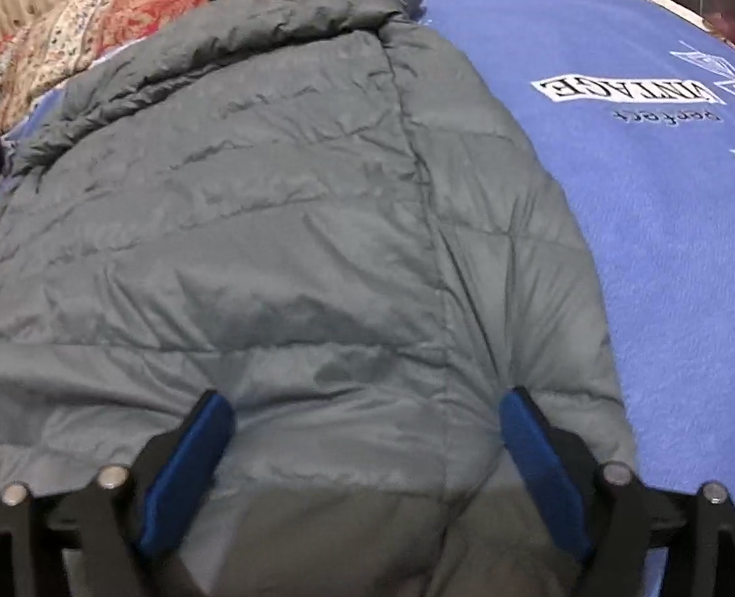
Which of the two, the spot at [652, 98] or the spot at [164, 295], is further from the camera?
The spot at [652, 98]
dist the spot at [164, 295] to the spot at [267, 271], in m?
0.039 m
checking depth order, the spot at [99, 194] or the spot at [260, 186] nearer the camera?
The spot at [260, 186]
Length of the straight line joining the spot at [99, 194] and the spot at [260, 186], in m?
0.143 m
Is the spot at [490, 467] less than 0.2 m from the camera?
Yes
Find the depth of the spot at [254, 296]. [m]
0.121 m
distance from camera to the spot at [267, 271], in m?
0.125 m
